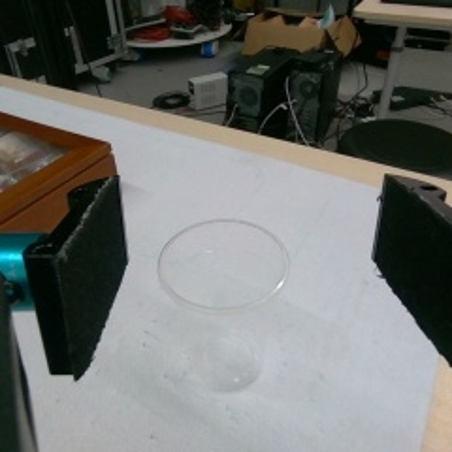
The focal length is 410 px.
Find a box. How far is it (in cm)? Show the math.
Pixel: (277, 29)
Endpoints: (247, 31), (357, 33)
Size in the image = sqrt((357 - 247)^2 + (33 - 31)^2) = 110 px
Physical size: about 67.8 cm
Distance = focal length * physical size / size in the image = 410 * 67.8 / 110 = 252.7 cm
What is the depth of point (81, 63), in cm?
241.2
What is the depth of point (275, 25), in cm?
245.2
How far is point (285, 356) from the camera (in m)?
0.28
